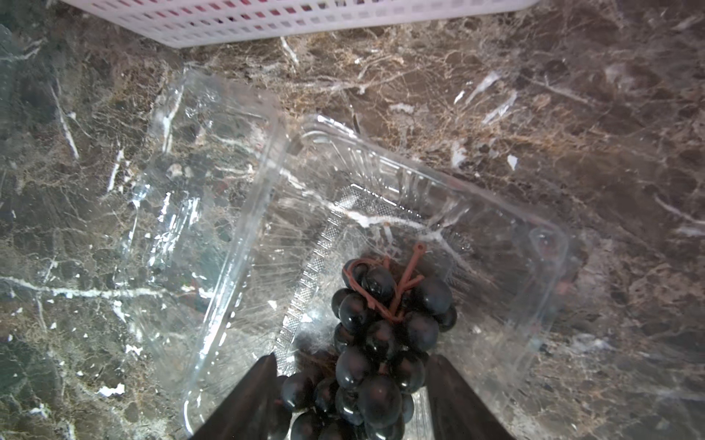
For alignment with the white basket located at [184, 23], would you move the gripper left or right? left
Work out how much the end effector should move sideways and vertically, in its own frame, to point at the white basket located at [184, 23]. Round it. 11 cm left and 13 cm up
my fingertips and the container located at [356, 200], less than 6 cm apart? no
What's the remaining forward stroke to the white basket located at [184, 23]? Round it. approximately 14 cm
